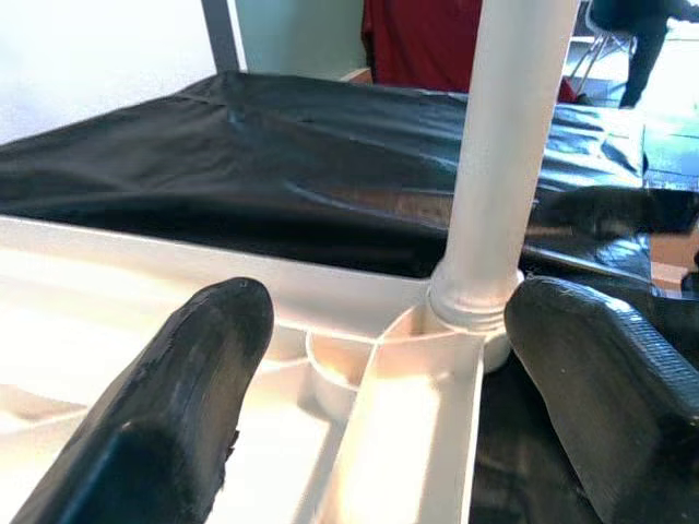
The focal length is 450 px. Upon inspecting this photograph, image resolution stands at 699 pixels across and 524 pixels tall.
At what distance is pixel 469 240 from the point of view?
229 millimetres

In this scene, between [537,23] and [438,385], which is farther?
[438,385]

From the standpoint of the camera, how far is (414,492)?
0.631 feet

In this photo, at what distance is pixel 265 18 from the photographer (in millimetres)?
874

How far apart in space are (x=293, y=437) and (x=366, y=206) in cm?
17.3

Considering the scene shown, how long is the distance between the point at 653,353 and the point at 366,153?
37.7cm

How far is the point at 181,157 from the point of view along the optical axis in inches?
16.79

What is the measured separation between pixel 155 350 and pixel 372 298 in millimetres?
202

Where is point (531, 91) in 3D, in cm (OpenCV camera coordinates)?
(7.7, -7.6, 19.2)

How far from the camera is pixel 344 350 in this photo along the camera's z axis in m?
0.23

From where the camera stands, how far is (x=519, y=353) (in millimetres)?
98

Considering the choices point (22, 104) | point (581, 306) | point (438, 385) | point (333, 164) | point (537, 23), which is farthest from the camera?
point (22, 104)

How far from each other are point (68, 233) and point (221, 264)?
0.11 meters

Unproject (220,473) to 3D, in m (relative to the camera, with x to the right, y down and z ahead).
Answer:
(-0.024, 0.036, 0.076)

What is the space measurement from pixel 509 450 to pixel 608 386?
0.501 feet

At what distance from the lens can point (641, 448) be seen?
2.45 inches

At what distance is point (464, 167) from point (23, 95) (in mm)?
556

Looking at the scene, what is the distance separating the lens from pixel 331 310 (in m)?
0.27

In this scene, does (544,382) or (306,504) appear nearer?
(544,382)

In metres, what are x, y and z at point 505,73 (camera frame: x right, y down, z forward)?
(0.065, -0.083, 0.191)

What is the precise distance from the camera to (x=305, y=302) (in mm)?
275

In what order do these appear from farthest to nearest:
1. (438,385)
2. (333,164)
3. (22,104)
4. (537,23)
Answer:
(22,104) → (333,164) → (438,385) → (537,23)

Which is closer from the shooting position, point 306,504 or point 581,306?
point 581,306
